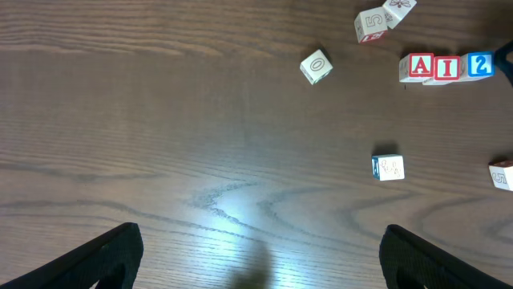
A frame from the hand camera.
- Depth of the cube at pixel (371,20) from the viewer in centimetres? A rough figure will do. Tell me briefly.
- The distance between the lens and the cube at pixel (371,20) is 33 centimeters.
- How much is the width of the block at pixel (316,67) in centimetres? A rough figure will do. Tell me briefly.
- To grasp the block at pixel (316,67), the gripper must open about 3 centimeters.
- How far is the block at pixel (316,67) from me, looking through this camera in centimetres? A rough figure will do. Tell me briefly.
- From the lens, the block at pixel (316,67) is about 34 centimeters away.
